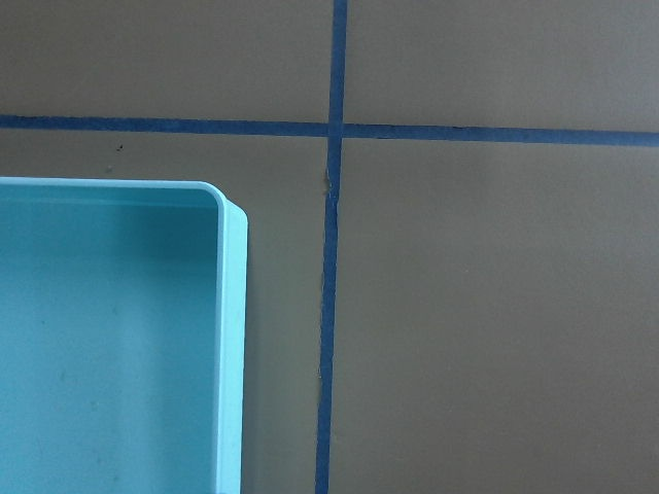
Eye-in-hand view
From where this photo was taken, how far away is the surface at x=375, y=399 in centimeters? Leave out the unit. 36.3
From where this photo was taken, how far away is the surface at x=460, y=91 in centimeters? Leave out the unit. 35.3
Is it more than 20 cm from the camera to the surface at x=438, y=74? Yep.
